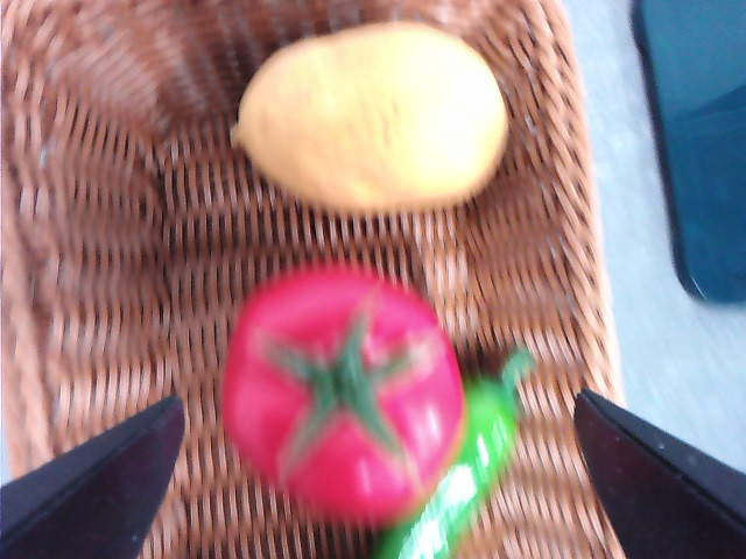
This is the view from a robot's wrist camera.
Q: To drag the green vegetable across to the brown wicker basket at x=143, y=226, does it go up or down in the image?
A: Up.
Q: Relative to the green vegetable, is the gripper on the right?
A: Nope.
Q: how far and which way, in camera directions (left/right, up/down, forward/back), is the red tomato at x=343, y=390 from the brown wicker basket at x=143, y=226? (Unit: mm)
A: 84 millimetres right; 54 millimetres down; 57 millimetres back.
